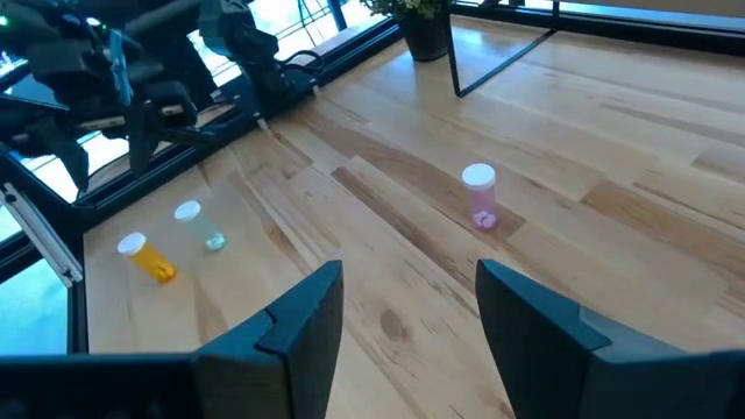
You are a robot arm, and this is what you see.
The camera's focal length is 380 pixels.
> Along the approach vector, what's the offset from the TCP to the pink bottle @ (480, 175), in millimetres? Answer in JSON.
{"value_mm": 207}
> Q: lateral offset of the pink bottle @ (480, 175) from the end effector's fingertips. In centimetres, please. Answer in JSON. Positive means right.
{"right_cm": 7.1}
